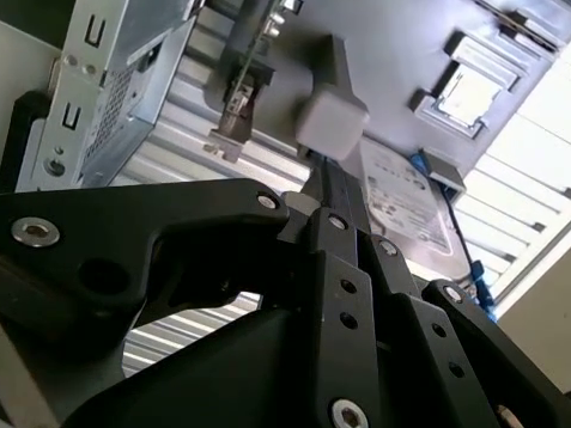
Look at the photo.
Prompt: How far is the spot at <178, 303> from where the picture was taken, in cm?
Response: 9.9 cm

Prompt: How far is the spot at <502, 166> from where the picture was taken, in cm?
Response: 38.0 cm

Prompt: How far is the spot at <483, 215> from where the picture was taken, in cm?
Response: 40.8 cm

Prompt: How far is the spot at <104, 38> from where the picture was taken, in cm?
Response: 17.7 cm

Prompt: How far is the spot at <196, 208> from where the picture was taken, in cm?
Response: 9.7 cm

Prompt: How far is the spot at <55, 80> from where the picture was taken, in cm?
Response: 20.2 cm

